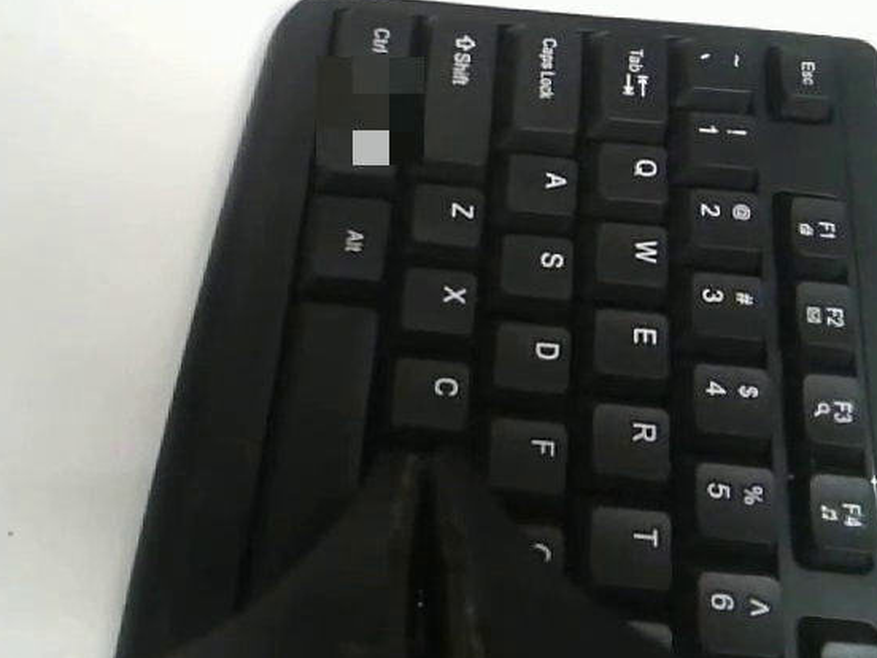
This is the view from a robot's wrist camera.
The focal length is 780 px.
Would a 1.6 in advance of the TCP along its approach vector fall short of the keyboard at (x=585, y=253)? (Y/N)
Y
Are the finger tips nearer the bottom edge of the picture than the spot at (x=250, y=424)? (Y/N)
Y.
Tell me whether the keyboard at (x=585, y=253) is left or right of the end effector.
My answer: right.
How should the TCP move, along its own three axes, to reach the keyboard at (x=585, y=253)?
Move the gripper 1.3 in right, 1.3 in up and 2.1 in forward.
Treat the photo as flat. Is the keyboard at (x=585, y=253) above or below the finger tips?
In the photo, the keyboard at (x=585, y=253) is above the finger tips.
